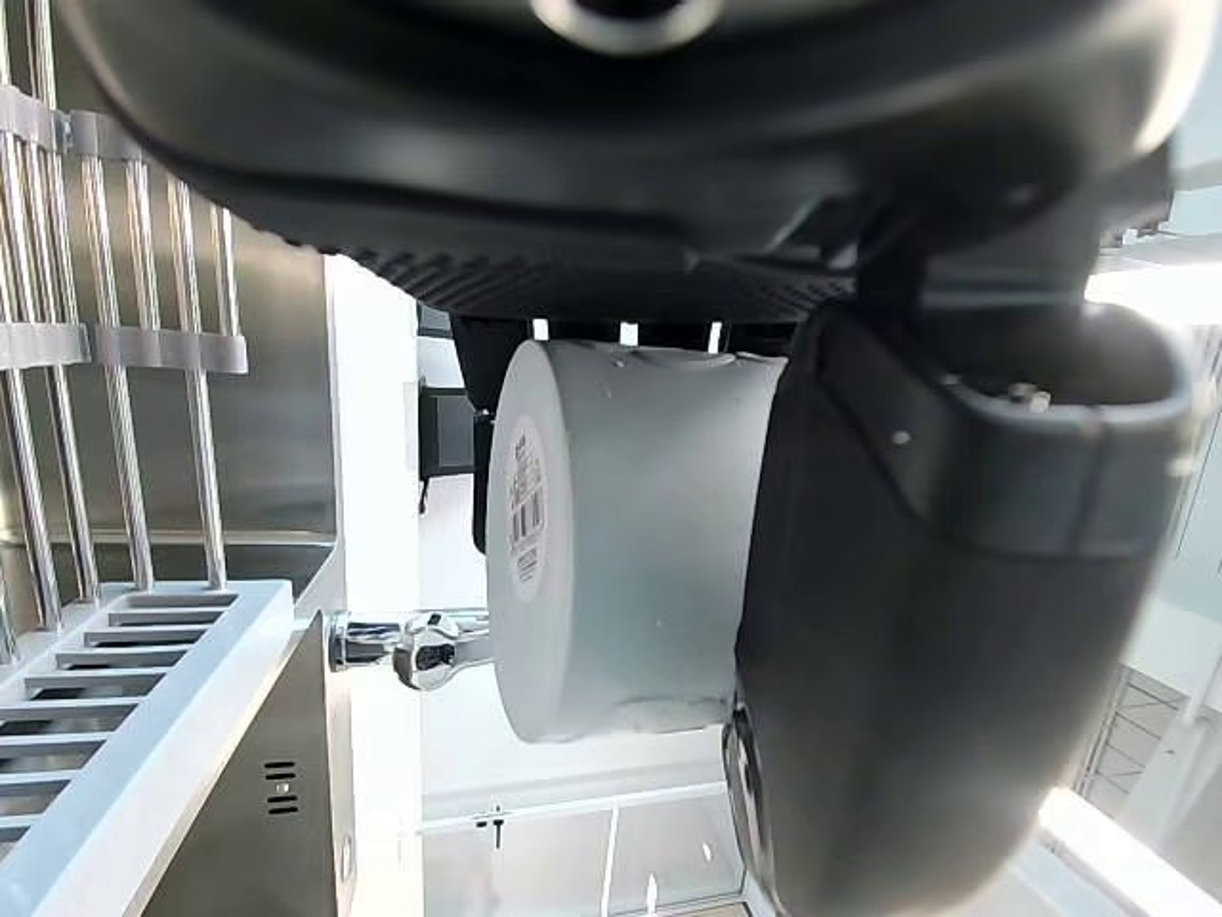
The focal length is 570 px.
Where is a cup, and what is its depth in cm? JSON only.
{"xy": [611, 554], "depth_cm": 7.2}
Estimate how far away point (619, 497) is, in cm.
7.2
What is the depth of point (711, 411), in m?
0.08
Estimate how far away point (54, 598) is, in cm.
21.0
